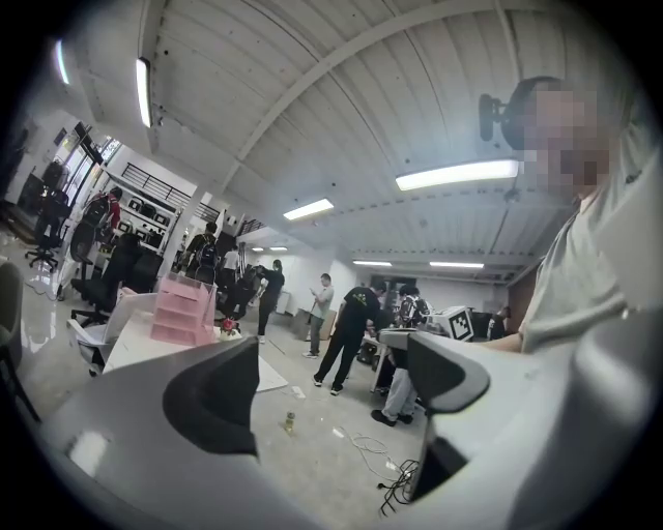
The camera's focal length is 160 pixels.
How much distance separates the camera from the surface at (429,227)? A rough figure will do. Around 2.6 meters.
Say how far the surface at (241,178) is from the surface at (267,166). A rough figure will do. Around 0.9 meters.
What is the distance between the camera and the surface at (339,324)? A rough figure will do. Around 1.9 meters.
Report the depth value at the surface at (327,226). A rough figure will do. Around 3.3 meters.
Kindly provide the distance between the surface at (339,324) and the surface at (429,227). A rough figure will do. Around 2.3 meters.
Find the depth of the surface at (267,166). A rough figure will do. Around 2.2 meters.
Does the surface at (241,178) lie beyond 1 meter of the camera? Yes.
